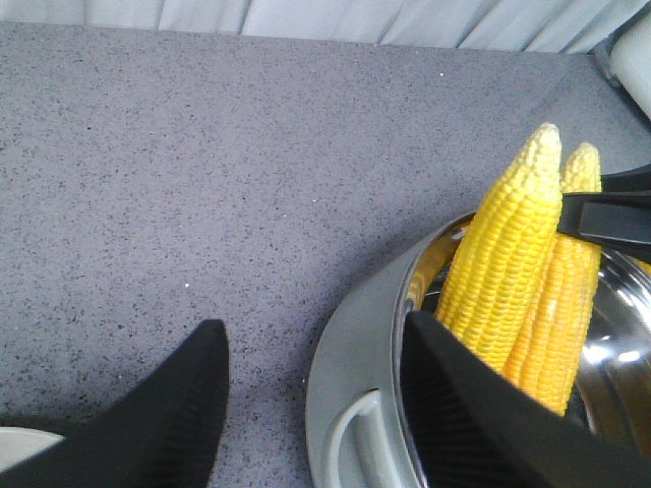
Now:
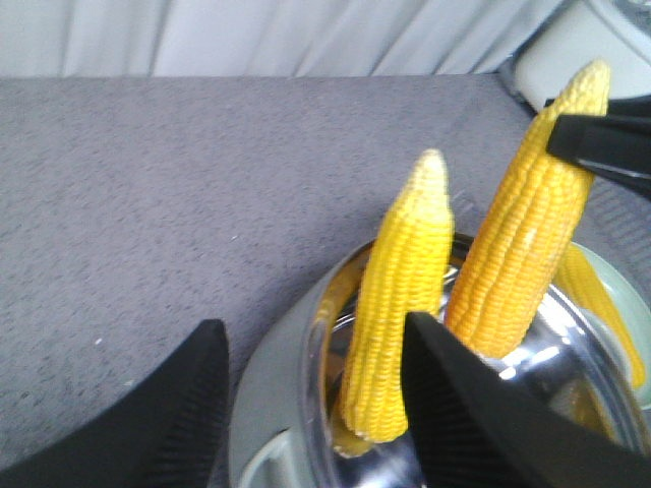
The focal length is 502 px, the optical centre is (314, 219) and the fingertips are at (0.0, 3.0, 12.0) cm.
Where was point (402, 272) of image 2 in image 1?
[502, 250]
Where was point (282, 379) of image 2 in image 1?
[370, 341]
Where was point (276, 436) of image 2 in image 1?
[366, 394]
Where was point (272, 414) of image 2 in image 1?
[359, 373]
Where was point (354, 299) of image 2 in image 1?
[444, 272]
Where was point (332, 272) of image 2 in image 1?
[425, 243]
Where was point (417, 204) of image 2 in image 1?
[527, 180]
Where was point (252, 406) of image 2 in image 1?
[335, 365]
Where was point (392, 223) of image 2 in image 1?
[497, 197]
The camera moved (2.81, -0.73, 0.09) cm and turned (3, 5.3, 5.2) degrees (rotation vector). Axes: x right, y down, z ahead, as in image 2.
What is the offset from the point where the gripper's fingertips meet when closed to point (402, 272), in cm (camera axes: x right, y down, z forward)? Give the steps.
In image 1: (502, 250)
Lens distortion: small
With the camera's turn undone = (502, 250) rotated by (-3, -5.3, -5.2) degrees = (454, 260)
Disparity in x = 454 - 402 = 52 px
Pixels from centre = 454 - 314 = 140 px
Depth = (focal length × move right - pixels from centre × move ahead) / disparity = (502 × 2.81 - 140 × 0.09) / 52 = (1410.62 - 12.6) / 52 = 1398.02 / 52 = 26.9 cm
Right of the camera = (x - centre x) × depth / focal length = (402 - 314) × 26.9 / 502 = 4.7 cm
Down from the camera = (y - centre y) × depth / focal length = (272 - 219) × 26.9 / 502 = 2.8 cm
Offset = (right, down, depth) - fingertips = (4.7, 2.8, 26.9) - (0.0, 3.0, 12.0) = (4.7, -0.2, 14.9) cm
If I closed now, would that point be between the fingertips? no
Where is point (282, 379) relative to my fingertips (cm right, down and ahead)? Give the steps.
In image 1: (370, 341)
Lens distortion: small
With the camera's turn undone = (370, 341) rotated by (-3, -5.3, -5.2) degrees = (336, 365)
Disparity in x = 336 - 282 = 54 px
Pixels from centre = 336 - 314 = 22 px
Depth = (focal length × move right - pixels from centre × move ahead) / disparity = (502 × 2.81 - 22 × 0.09) / 54 = (1410.62 - 1.98) / 54 = 1408.64 / 54 = 26.1 cm
Right of the camera = (x - centre x) × depth / focal length = (282 - 314) × 26.1 / 502 = -1.7 cm
Down from the camera = (y - centre y) × depth / focal length = (379 - 219) × 26.1 / 502 = 8.3 cm
Offset = (right, down, depth) - fingertips = (-1.7, 8.3, 26.1) - (0.0, 3.0, 12.0) = (-1.7, 5.3, 14.1) cm
If I closed now, would that point be between the fingertips? no
